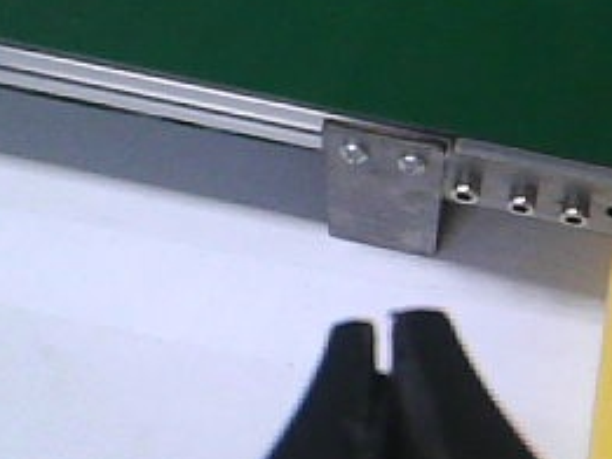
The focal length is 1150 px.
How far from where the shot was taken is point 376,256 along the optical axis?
35.6 centimetres

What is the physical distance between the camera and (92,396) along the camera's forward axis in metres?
0.341

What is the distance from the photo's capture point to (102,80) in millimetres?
307

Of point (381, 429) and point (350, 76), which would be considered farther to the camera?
point (350, 76)

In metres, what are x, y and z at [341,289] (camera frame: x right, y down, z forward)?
(0.011, 0.018, 0.352)

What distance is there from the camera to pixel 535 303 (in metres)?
0.348

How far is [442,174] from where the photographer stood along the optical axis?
0.301 m

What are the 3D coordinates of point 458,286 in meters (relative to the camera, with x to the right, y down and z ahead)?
(0.046, 0.017, 0.351)

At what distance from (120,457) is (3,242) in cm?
7.7

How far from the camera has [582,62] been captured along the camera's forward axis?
30.0cm

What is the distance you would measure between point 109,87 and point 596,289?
6.13 inches

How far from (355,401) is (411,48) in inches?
8.61

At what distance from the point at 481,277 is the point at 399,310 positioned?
0.027 metres

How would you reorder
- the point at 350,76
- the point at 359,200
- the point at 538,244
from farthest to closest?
the point at 538,244 → the point at 359,200 → the point at 350,76

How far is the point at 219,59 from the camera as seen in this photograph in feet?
0.999

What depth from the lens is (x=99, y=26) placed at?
31.0cm

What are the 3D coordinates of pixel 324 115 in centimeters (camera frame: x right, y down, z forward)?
(0.5, -2.9, 29.8)

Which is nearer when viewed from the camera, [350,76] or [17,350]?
[350,76]

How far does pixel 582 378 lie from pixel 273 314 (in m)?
0.092

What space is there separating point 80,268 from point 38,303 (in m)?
0.016

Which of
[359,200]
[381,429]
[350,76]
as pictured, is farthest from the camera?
[359,200]

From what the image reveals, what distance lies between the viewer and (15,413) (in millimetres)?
341

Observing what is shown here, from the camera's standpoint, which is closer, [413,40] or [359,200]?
[413,40]
